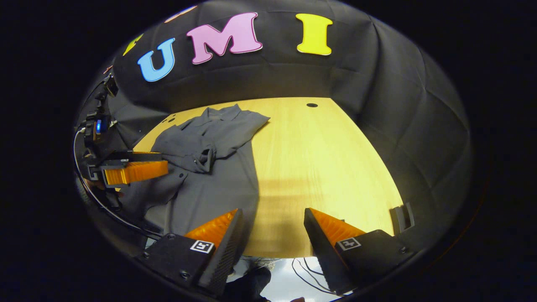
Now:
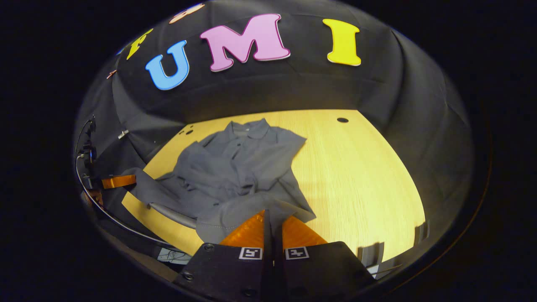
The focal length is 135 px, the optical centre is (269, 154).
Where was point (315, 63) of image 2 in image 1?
[286, 53]
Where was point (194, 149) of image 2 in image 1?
[172, 131]
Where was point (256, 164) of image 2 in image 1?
[219, 138]
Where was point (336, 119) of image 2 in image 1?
[306, 104]
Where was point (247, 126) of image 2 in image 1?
[221, 111]
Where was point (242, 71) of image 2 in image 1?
[220, 63]
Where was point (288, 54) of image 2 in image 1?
[261, 47]
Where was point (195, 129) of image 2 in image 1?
[176, 117]
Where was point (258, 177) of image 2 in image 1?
[218, 146]
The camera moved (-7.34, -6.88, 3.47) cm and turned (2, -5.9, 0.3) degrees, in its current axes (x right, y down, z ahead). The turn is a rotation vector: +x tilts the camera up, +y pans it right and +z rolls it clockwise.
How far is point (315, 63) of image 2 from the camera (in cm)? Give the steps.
Match in image 1: (286, 53)
Lens distortion: too large to triangulate
Depth ≈ 41.3 cm
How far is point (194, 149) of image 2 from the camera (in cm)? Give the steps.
Match in image 1: (172, 131)
Lens distortion: too large to triangulate
Depth ≈ 44.9 cm
